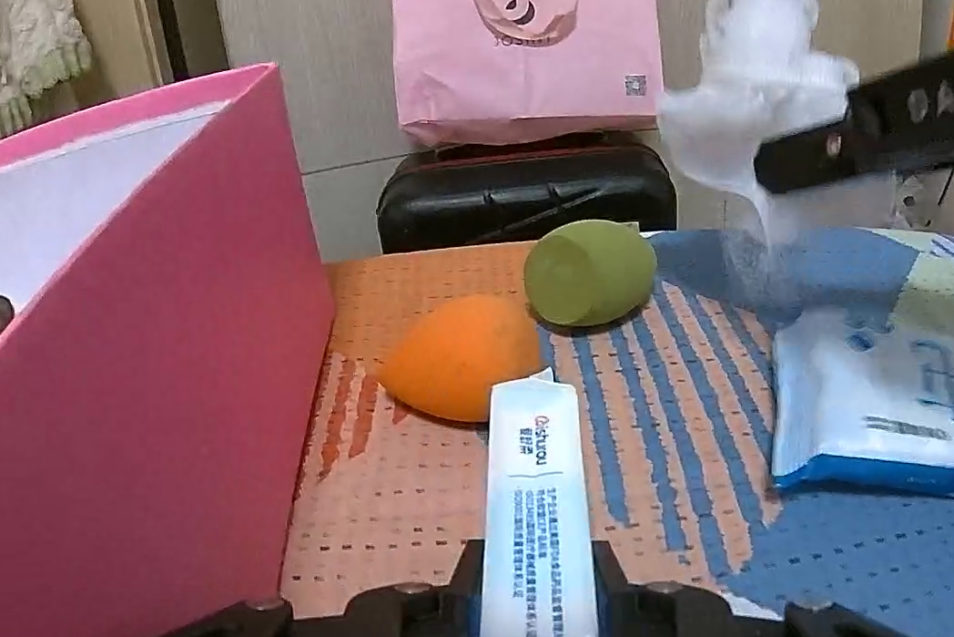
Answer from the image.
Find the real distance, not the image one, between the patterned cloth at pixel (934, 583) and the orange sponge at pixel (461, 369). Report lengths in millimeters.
147 mm
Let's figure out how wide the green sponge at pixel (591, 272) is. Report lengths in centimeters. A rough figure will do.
5 cm
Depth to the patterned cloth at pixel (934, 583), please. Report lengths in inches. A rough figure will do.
6 in
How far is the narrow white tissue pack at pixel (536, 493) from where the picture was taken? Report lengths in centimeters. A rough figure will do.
14 cm
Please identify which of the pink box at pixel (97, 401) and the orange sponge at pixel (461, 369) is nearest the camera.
the pink box
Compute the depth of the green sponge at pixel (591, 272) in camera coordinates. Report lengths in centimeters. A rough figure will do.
24 cm
